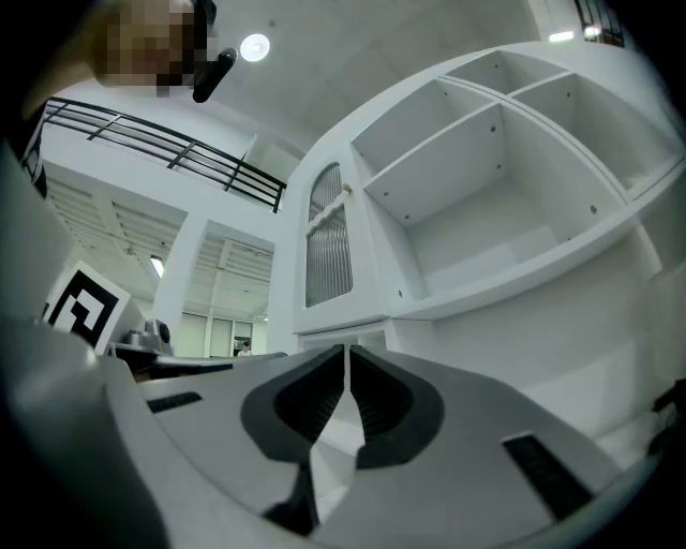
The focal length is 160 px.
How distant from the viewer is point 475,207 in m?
0.373

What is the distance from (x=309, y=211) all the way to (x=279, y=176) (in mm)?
3834

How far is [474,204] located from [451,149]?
7.41 inches

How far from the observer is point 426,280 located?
1.450 ft

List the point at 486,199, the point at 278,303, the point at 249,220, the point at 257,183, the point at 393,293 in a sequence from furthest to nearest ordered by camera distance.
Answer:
the point at 257,183
the point at 249,220
the point at 278,303
the point at 486,199
the point at 393,293

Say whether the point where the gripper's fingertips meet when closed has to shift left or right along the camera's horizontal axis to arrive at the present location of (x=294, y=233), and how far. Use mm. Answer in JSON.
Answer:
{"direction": "left", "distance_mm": 443}

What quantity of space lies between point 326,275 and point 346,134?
4.939ft

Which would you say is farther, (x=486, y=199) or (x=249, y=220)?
(x=249, y=220)

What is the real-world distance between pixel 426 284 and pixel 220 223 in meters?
1.843

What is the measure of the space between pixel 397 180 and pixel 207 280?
3525mm

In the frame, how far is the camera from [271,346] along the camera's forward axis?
118.5cm

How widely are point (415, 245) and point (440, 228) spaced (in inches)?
3.59

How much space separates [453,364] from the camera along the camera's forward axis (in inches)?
13.06

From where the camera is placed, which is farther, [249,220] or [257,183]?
[257,183]

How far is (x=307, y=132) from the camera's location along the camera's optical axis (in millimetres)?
2912

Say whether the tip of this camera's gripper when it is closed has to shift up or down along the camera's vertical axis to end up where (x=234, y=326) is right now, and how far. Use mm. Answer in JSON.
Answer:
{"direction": "down", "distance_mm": 2034}

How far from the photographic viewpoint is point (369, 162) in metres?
0.564

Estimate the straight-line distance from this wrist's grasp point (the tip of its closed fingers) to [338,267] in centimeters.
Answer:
26.8

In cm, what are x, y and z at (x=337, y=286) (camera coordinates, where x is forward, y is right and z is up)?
(35.3, -1.7, -3.3)

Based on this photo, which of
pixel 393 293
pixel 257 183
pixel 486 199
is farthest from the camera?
pixel 257 183

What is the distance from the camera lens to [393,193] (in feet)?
1.292

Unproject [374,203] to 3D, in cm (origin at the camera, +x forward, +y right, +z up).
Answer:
(39.6, 7.7, 17.7)

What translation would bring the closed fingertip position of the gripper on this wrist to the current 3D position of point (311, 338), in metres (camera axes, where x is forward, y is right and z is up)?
(0.279, -0.077, -0.114)

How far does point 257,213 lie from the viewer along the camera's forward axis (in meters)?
1.731

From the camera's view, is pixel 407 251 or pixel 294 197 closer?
pixel 407 251

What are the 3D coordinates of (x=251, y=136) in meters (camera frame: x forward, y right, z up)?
(2.543, -1.972, 2.855)

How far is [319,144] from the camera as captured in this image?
1.757 meters
